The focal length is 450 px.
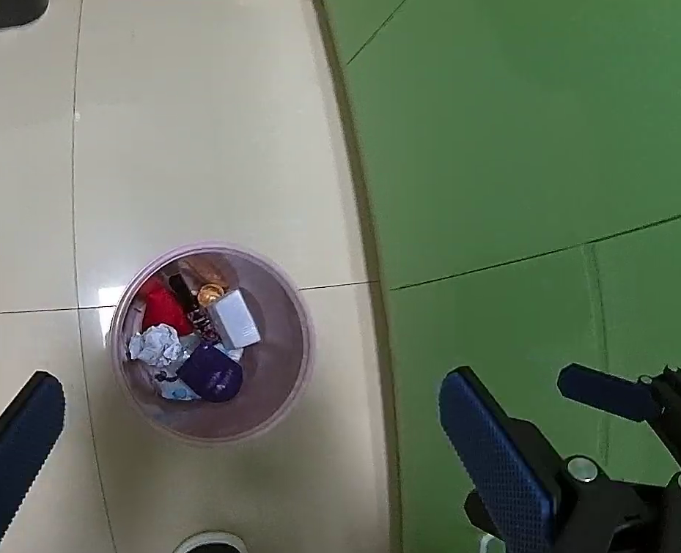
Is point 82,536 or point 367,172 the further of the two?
point 367,172

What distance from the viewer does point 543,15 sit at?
0.375 metres

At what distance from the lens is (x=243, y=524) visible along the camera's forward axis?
617mm

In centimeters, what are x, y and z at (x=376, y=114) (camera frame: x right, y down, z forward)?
(6.3, -25.3, 68.1)

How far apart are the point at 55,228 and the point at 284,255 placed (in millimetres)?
353

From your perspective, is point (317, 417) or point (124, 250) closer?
point (124, 250)

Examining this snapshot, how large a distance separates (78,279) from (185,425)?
272 mm

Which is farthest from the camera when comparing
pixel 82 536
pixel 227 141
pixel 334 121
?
pixel 334 121

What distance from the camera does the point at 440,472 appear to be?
0.613 meters

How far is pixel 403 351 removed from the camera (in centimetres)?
68.3

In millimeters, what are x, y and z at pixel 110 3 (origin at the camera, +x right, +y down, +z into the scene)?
(-388, -491, 617)

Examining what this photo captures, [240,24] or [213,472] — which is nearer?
[213,472]

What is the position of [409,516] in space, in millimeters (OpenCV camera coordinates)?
(134, 404, 684)

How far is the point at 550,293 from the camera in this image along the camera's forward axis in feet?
1.428

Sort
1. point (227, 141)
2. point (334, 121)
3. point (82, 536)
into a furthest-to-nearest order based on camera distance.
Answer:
point (334, 121) → point (227, 141) → point (82, 536)

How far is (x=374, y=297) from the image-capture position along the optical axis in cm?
77.0

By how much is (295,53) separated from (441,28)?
35.3 centimetres

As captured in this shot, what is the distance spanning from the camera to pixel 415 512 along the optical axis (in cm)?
66.8

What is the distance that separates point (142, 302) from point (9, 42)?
1.702 ft

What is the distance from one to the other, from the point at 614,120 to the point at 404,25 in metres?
0.362

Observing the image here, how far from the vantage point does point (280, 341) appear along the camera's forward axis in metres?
0.540

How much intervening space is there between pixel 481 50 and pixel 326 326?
1.534 ft

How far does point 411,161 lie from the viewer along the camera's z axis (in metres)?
0.623
